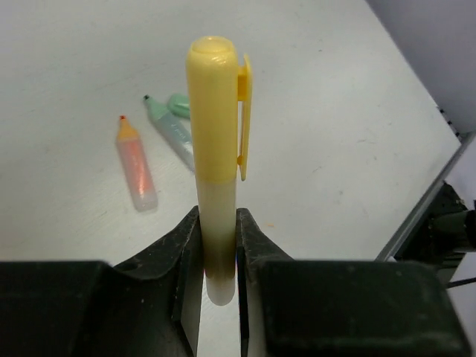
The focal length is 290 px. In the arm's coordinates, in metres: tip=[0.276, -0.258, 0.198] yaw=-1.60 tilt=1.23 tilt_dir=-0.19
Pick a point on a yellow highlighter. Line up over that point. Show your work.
Yellow highlighter: pixel (220, 83)
Where the gripper would land: (158, 245)
Error right in the image ≈ -0.031 m, after correcting for the viewing angle (in raw pixels, the point is right of the landing spot)
Error up in the image ≈ 0.016 m
Image right, in the arm's axes = (cos(yaw), sin(yaw)) = (cos(-1.60), sin(-1.60)) = (-0.029, -1.000)
Image up, in the arm's axes = (-sin(yaw), cos(yaw)) = (1.000, -0.029)
Move = error right × image right + error up × image up = -0.031 × (-0.029, -1.000) + 0.016 × (1.000, -0.029) = (0.017, 0.031) m
New position = tip + move = (0.276, -0.258) + (0.017, 0.031) = (0.293, -0.227) m
Length of the move = √(0.017² + 0.031²) = 0.035 m
Lined up before the move (within 0.02 m)? 0.035 ≥ 0.02, so no
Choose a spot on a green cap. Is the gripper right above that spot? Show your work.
Green cap: pixel (177, 104)
Where the gripper would land: (158, 245)
Error right in the image ≈ 0.004 m
Error up in the image ≈ 0.155 m
Image right, in the arm's axes = (cos(yaw), sin(yaw)) = (cos(-1.60), sin(-1.60)) = (-0.029, -1.000)
Image up, in the arm's axes = (-sin(yaw), cos(yaw)) = (1.000, -0.029)
Move = error right × image right + error up × image up = 0.004 × (-0.029, -1.000) + 0.155 × (1.000, -0.029) = (0.155, -0.008) m
New position = tip + move = (0.276, -0.258) + (0.155, -0.008) = (0.431, -0.266) m
Length of the move = √(0.155² + (-0.008)²) = 0.155 m
Lined up (within 0.02 m)? 0.155 ≥ 0.02, so no
